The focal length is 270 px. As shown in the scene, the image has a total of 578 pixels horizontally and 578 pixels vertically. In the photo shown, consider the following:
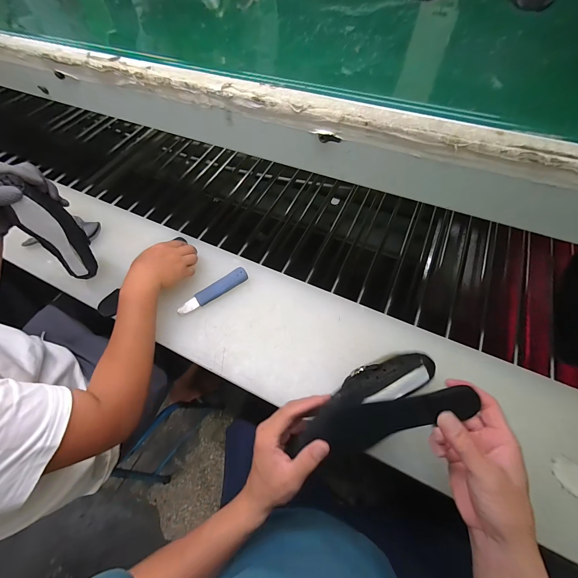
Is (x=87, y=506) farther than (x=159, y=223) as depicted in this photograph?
Yes

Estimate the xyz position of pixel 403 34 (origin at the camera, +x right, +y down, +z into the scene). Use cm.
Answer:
(18.9, -42.2, 43.9)

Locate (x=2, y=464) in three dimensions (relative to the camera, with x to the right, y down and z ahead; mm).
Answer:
(-299, 183, 276)

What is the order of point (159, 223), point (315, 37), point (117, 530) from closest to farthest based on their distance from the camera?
point (315, 37) → point (159, 223) → point (117, 530)

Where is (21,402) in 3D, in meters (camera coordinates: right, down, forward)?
(-0.309, 0.131, 0.306)

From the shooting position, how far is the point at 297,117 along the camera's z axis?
327 mm

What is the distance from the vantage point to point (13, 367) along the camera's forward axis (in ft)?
1.359

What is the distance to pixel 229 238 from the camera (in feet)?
2.346

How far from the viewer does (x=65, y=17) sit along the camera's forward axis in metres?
1.431

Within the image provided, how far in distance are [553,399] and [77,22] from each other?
2.443m

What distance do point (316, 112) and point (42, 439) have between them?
498 millimetres

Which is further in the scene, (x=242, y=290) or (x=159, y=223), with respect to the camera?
(x=159, y=223)

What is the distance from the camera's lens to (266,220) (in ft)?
2.472

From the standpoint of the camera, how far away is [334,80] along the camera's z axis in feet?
1.186

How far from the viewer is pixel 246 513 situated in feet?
1.110

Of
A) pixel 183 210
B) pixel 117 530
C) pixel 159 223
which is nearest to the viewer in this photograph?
pixel 159 223

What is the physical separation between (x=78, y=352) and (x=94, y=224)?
1.014ft

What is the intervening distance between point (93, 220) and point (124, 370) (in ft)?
1.474

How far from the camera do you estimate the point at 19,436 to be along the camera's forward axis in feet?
0.956

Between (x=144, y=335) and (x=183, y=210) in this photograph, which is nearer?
(x=144, y=335)

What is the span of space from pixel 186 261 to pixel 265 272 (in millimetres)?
165

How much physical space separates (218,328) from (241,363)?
0.087 meters

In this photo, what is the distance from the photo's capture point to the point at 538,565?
249 mm
